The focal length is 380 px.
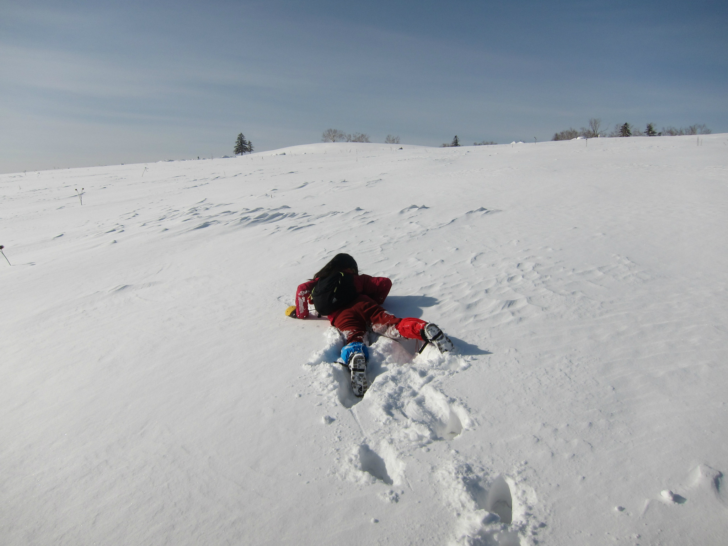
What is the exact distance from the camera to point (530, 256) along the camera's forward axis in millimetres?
4523

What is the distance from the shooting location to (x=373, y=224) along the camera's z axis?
6613mm

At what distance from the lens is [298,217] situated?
25.1ft

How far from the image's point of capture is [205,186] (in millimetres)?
13172

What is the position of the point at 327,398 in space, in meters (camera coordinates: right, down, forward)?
(-0.24, 0.82, 2.53)

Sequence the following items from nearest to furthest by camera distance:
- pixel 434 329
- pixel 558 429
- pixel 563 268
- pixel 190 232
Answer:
pixel 558 429 → pixel 434 329 → pixel 563 268 → pixel 190 232

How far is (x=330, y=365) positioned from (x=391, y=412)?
661mm

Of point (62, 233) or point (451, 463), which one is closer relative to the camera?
point (451, 463)

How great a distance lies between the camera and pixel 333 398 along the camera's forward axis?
8.27 feet

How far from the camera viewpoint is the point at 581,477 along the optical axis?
1.84 m

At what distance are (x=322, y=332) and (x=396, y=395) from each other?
108cm

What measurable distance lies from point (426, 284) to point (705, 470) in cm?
265

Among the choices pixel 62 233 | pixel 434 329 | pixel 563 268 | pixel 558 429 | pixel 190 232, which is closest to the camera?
pixel 558 429

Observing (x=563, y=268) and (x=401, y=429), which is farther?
(x=563, y=268)

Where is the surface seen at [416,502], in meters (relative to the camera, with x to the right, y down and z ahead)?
(0.25, 1.07, 1.79)

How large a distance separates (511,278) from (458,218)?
8.32ft

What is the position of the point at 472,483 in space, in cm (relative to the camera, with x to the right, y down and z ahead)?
(53, 102, 186)

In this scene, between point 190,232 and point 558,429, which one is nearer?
point 558,429

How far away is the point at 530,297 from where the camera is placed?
357cm

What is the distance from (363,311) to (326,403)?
1012mm

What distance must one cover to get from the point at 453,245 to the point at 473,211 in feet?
5.65

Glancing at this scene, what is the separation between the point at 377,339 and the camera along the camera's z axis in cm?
320

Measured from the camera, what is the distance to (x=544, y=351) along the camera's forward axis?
2811 mm
